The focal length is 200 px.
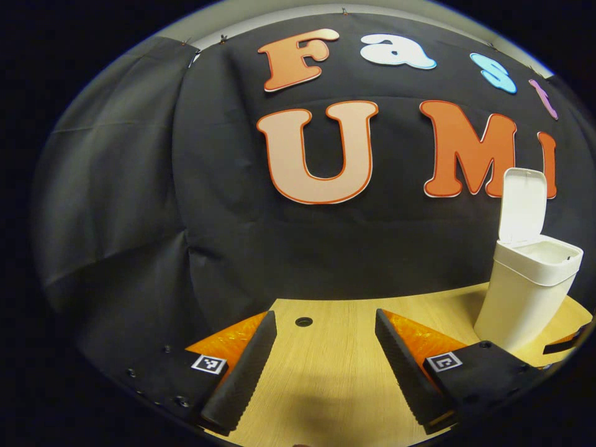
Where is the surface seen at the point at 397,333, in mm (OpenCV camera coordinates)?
(59, 77, 92)

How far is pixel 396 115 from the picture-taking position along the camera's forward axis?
0.392 m

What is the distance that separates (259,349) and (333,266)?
533 mm

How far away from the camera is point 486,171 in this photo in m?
0.350

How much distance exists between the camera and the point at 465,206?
416 millimetres

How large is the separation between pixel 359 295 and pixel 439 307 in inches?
11.77

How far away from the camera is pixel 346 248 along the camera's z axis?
57.2cm

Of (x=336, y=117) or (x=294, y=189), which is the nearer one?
(x=336, y=117)

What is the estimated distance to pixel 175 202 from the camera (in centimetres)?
51.1

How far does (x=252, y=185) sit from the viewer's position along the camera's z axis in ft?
1.935

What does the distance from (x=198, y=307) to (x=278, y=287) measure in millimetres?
301

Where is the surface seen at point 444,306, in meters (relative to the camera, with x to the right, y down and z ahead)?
(0.492, 0.327, 0.489)

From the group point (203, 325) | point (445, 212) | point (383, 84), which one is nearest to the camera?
point (383, 84)

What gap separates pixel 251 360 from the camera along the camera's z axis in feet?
0.273

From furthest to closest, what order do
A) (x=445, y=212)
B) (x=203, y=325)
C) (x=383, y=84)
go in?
1. (x=203, y=325)
2. (x=445, y=212)
3. (x=383, y=84)

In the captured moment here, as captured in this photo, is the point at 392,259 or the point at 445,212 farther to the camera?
the point at 392,259

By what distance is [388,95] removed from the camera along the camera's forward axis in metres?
0.377

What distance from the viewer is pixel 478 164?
35.5cm

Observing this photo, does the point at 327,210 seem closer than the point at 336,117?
No

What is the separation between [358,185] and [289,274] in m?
0.402

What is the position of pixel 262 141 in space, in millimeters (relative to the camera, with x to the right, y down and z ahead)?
(-110, -271, 531)

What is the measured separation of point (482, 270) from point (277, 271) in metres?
0.756

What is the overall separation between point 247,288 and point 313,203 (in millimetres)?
385
